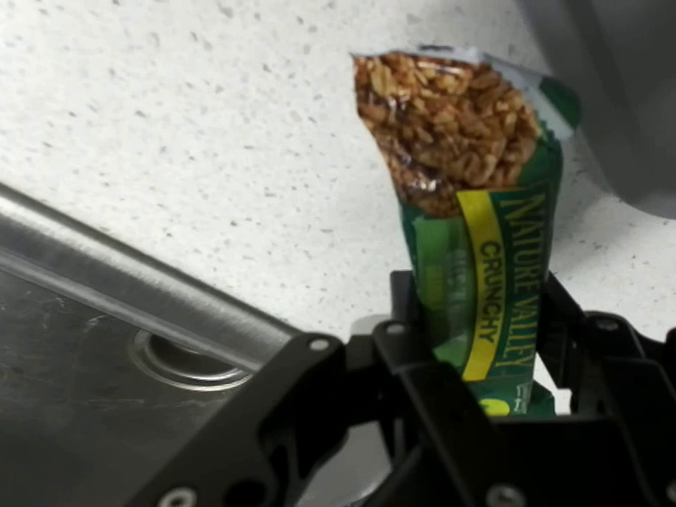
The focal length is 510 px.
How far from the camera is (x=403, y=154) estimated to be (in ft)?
0.410

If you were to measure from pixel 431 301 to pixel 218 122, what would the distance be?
9.8 cm

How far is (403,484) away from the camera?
0.078 m

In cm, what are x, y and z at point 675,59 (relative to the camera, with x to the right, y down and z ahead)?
(11.2, -6.5, 16.2)

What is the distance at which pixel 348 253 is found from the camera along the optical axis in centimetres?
22.5

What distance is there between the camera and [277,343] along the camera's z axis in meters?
0.268

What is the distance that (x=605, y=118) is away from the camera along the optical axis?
0.526 feet

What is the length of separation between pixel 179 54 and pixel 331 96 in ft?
0.161

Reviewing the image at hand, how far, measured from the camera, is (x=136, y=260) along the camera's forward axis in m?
0.227

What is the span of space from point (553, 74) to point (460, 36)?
0.116 feet

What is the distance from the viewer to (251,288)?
0.240 metres

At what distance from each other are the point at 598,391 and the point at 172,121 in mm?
154

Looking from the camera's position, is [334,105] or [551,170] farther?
[334,105]

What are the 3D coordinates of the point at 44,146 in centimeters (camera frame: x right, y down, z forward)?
(-10.2, -3.8, 18.9)

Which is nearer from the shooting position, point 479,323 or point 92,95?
point 479,323

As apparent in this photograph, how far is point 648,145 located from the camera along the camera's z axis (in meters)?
0.182

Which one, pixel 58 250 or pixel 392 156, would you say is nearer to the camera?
pixel 392 156
